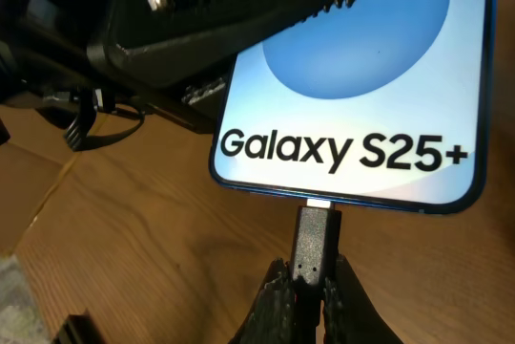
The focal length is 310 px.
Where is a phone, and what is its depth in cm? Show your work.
Location: (353, 122)
Edge pixels: (227, 93), (487, 108)
Span in the image = sqrt((487 - 227)^2 + (108 - 93)^2) = 260 px
True span ≈ 7.3 cm
Depth = focal length * true span / span in the image = 310 * 7.3 / 260 = 8.7 cm
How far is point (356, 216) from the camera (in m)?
0.299
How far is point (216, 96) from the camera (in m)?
0.120
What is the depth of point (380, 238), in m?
0.278
